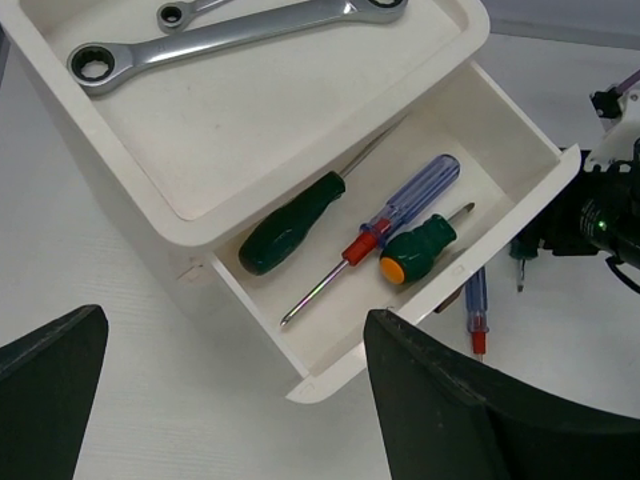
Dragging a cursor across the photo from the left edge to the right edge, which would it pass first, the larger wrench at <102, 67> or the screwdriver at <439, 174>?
the larger wrench
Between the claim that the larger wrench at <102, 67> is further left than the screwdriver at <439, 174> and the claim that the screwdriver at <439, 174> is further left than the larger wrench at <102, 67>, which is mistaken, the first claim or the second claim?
the second claim
